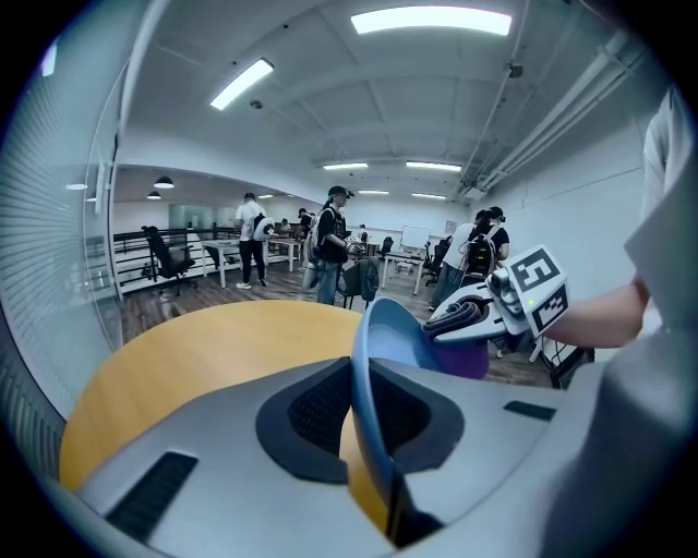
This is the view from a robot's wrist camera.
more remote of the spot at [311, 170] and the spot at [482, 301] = The spot at [311, 170].
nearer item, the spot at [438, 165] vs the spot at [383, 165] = The spot at [438, 165].
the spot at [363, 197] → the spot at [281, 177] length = 3.11 meters.
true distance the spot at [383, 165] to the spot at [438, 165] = 2.29 meters.
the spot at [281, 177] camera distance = 4.14 meters.
